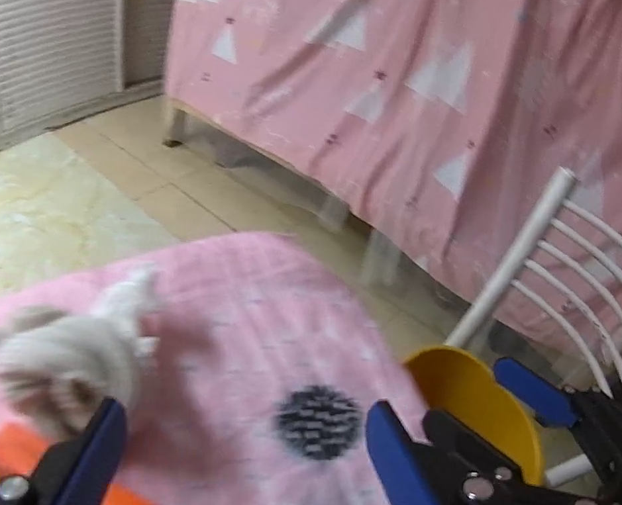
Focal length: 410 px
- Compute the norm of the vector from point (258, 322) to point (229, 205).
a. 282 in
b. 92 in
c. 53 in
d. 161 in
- c
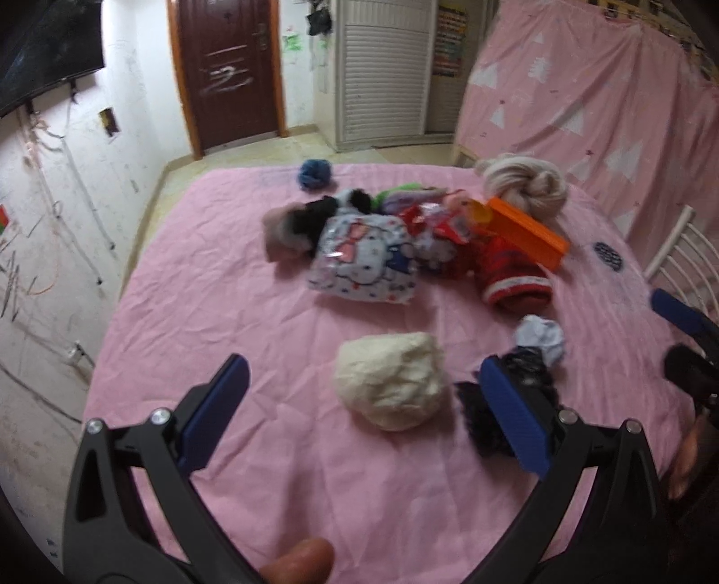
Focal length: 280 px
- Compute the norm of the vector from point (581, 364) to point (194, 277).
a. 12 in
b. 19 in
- a
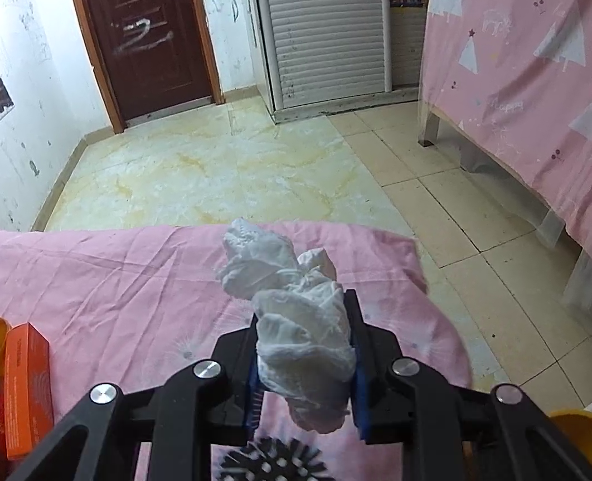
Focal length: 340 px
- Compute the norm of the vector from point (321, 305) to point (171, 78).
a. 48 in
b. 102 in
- b
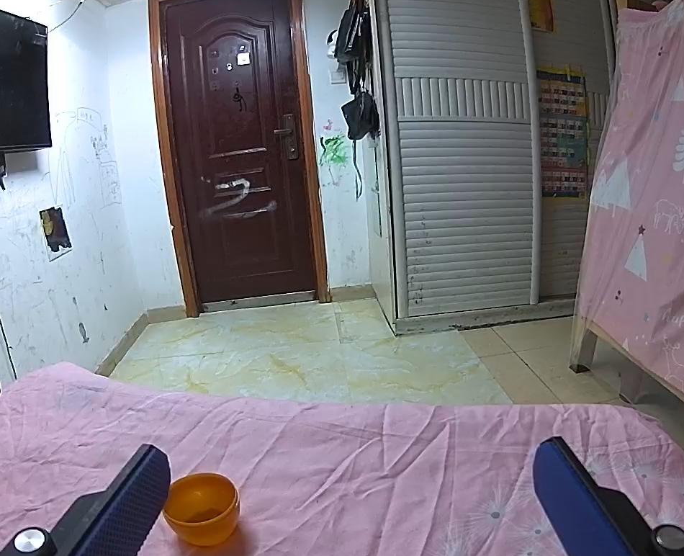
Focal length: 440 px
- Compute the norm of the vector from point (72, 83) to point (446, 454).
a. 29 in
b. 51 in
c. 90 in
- c
